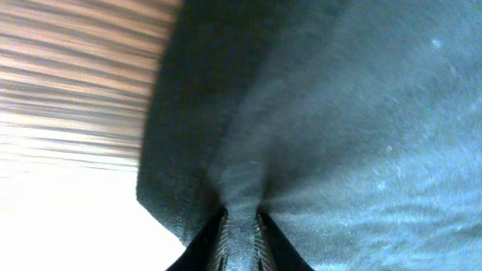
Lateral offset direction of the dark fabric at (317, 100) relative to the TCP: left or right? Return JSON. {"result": "right"}
